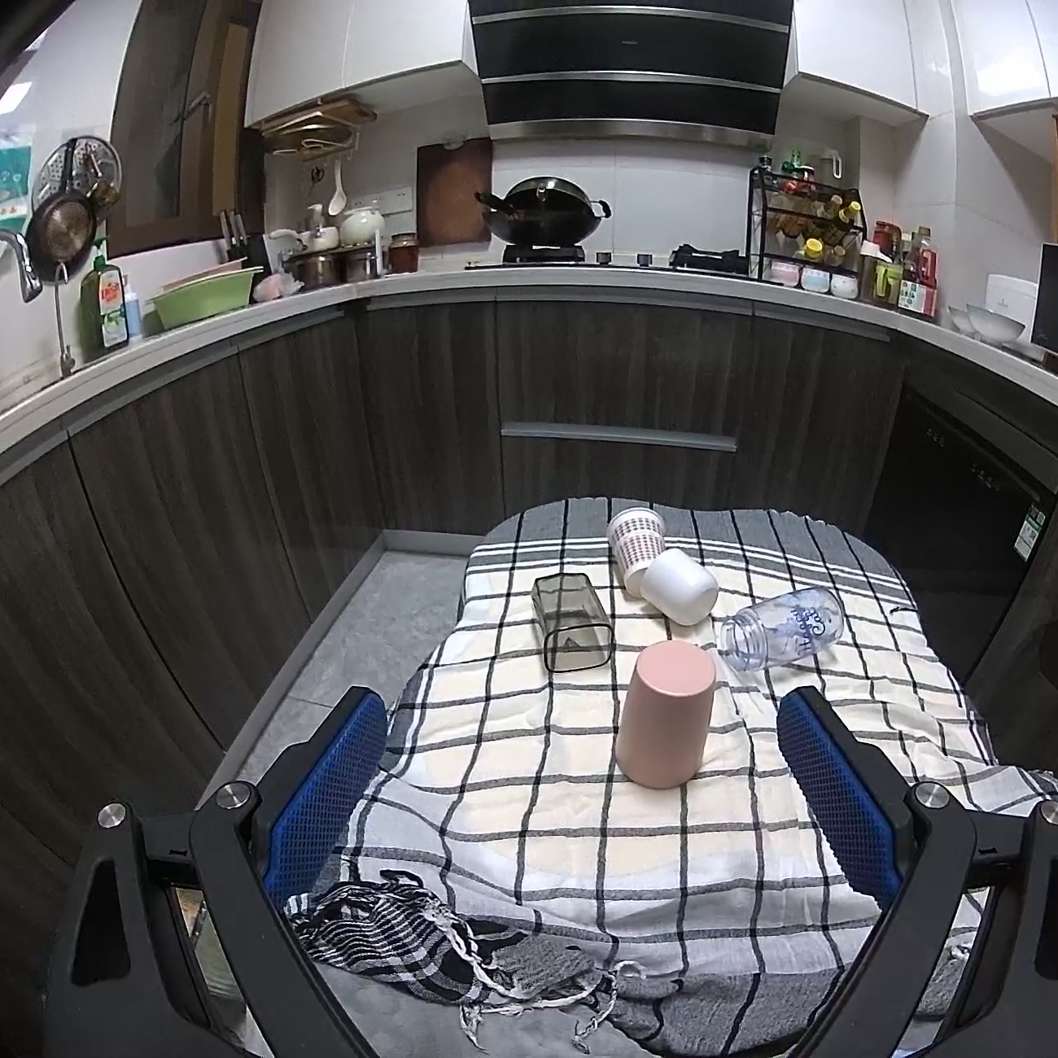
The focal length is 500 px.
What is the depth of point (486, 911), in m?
0.237
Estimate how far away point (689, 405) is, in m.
1.154
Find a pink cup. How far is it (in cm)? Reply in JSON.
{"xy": [671, 692], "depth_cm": 32.3}
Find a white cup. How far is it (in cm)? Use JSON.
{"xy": [679, 585], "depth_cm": 51.6}
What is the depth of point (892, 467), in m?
1.072
